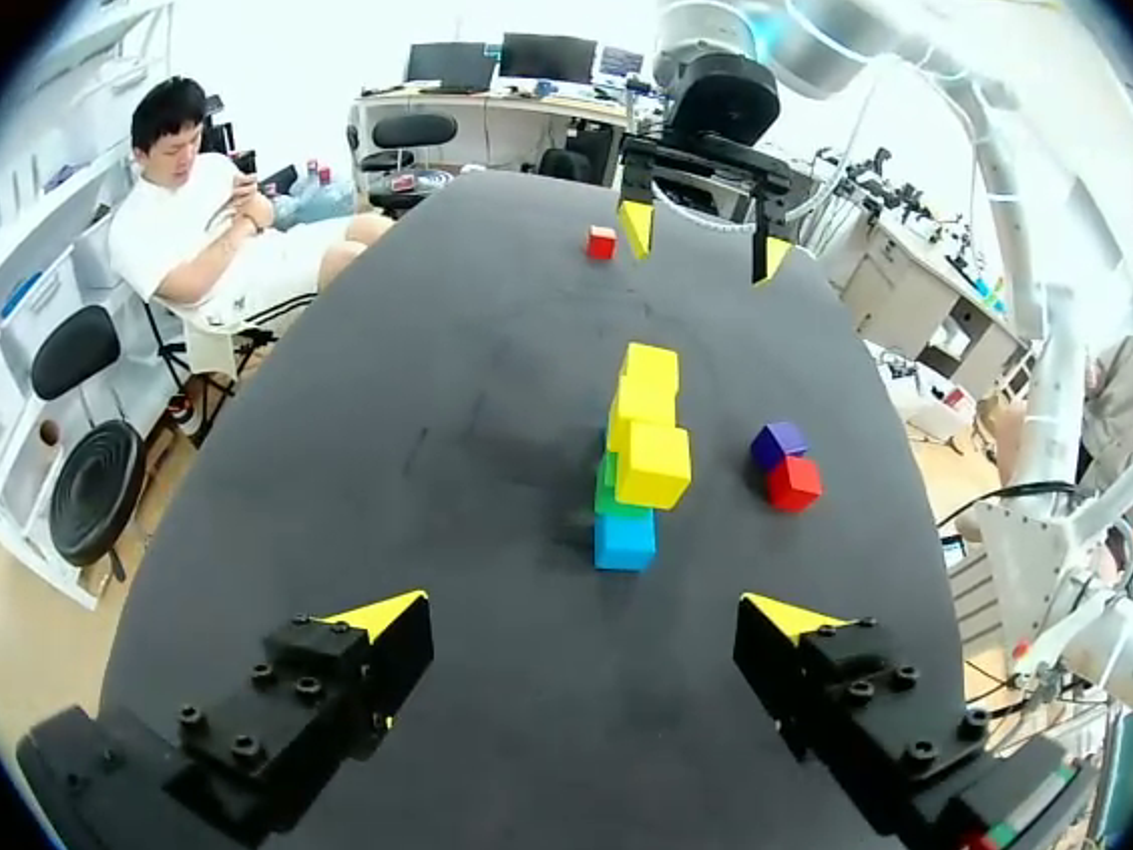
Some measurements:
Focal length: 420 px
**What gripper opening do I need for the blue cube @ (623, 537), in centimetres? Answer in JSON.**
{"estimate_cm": 3.4}

